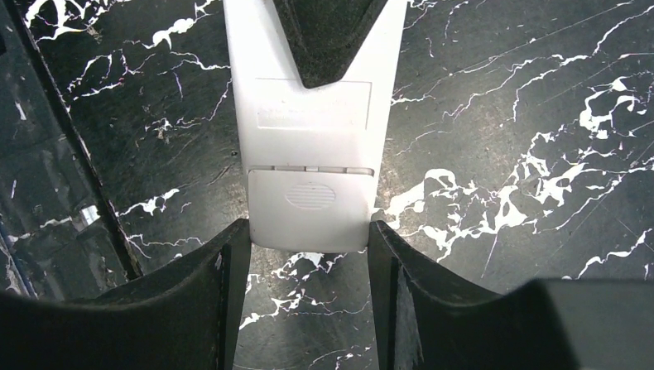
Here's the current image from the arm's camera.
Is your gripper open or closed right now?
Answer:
The gripper is open, with its fingers apart on either side of the white cover.
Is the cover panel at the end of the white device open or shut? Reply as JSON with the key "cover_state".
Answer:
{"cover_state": "shut"}
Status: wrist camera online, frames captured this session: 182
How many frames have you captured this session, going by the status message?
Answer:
182 frames
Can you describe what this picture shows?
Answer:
Two black gripper fingers are at the end of a white plastic device with a ribbed cover panel, which lies on a black marble-patterned surface with white veins, with a dark object resting across its upper part.
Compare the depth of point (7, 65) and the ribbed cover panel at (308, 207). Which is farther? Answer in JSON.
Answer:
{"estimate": "point (7, 65)"}
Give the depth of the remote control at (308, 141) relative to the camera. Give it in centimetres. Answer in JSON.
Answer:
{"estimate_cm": 12.3}
